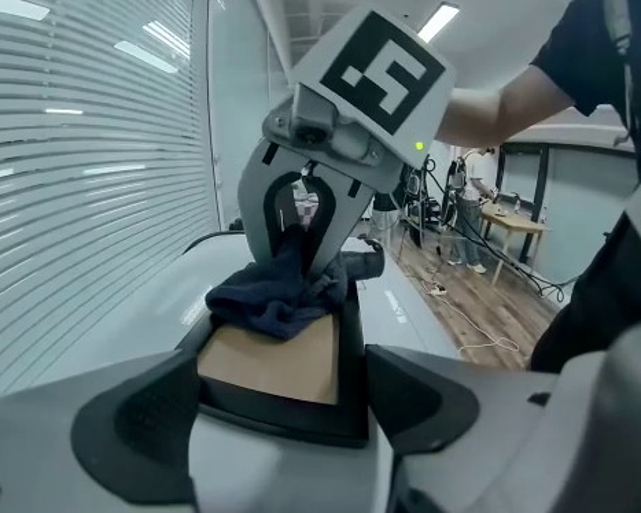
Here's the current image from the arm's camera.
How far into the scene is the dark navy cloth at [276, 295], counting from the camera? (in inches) 5.3 in from the camera.
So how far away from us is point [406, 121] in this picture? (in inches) I'd estimate 3.9 in.
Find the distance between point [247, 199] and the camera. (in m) Roughly 0.138 m from the viewpoint.
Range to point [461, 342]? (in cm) Around 145.1 cm.
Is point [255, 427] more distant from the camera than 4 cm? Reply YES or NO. YES
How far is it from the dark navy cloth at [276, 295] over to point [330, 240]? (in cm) My estimate is 5.8 cm.
